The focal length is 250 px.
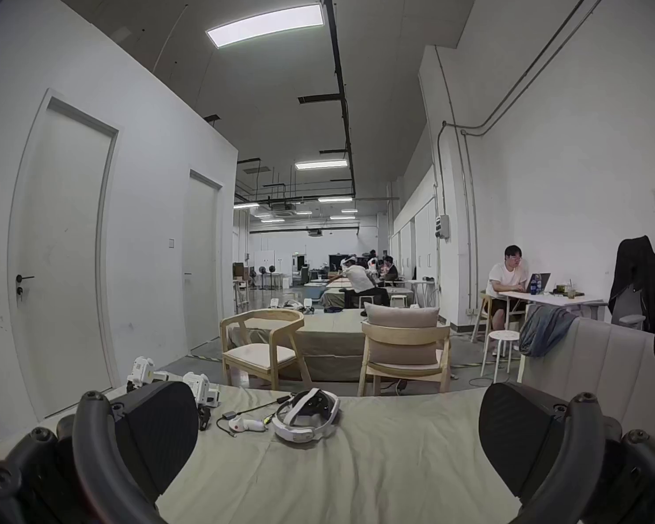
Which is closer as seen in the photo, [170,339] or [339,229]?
[170,339]

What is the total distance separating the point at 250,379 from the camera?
208.5cm

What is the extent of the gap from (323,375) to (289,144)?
768.8 cm

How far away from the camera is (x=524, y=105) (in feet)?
6.688

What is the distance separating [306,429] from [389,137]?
328.63 inches

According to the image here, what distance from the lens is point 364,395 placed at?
58.40 inches

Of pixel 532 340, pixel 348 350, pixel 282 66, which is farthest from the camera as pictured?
pixel 282 66

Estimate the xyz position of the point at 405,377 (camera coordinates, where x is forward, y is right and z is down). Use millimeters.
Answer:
(1336, 459, 684)

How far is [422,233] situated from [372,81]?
148.47 inches

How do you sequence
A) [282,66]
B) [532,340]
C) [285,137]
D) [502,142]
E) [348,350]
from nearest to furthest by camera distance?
1. [532,340]
2. [348,350]
3. [502,142]
4. [282,66]
5. [285,137]

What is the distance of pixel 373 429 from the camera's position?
740mm

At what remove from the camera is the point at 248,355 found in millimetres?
1599

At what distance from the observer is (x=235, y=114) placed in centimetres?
579.8

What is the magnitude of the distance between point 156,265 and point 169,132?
1474 mm

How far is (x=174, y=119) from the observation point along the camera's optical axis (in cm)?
223.9

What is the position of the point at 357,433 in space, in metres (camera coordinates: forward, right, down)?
(0.722, 0.097, 0.586)

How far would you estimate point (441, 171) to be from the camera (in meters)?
3.901

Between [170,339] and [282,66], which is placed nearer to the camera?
[170,339]

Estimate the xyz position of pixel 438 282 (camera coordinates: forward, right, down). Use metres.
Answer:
(4.299, 2.040, 0.372)

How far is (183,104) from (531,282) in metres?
4.282

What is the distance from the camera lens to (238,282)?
6.509m

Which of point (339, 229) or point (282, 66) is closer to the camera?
point (282, 66)

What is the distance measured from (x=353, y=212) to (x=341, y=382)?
633.0 centimetres
